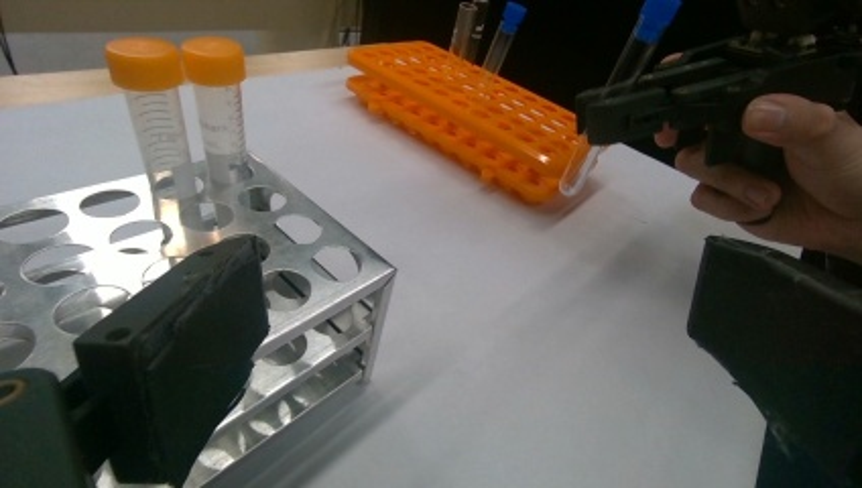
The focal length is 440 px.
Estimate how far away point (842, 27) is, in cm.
21.6
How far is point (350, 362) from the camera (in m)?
0.202
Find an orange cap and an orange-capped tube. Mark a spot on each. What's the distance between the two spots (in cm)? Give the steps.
Orange cap: at (145, 66), depth: about 13.9 cm
Orange-capped tube: at (214, 57), depth: about 15.3 cm
Offset in the image plane: about 1.7 cm
Depth offset = 15.3 - 13.9 = 1.4 cm
Distance = sqrt(offset in the image plane^2 + depth offset^2) = sqrt(1.7^2 + 1.4^2) = 2.2 cm
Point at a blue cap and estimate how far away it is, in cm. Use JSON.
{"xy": [651, 25], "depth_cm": 22.6}
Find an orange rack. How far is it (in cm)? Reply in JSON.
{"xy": [493, 125], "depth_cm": 36.7}
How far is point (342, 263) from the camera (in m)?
0.184
